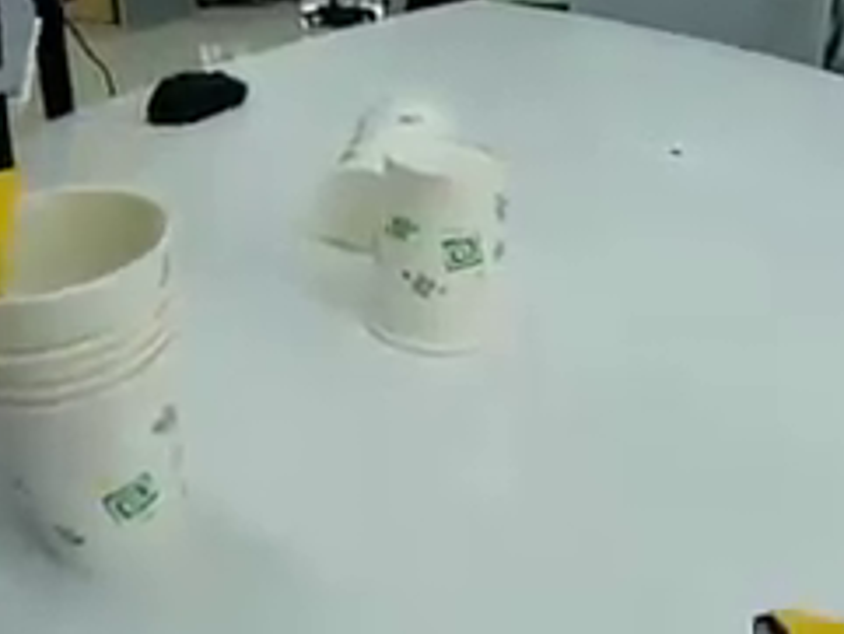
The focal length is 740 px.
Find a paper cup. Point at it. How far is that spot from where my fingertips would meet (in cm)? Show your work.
Where the fingertips would meet: at (407, 566), depth ≈ 12.8 cm
Paper cup: at (439, 239), depth ≈ 32.3 cm
Ahead = object depth − fingertip depth = 32.3 − 12.8 = 19.5 cm
Right of the fingertips ≈ 3.0 cm
Down from the fingertips ≈ -6.6 cm
Total distance = √(ahead² + right² + down²) = √(19.5² + 3.0² + (-6.6)²) = 20.8 cm
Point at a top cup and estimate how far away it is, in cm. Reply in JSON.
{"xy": [89, 253], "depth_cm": 22.9}
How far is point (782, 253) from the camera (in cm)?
42.9
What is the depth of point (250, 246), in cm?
44.0
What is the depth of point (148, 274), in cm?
19.1
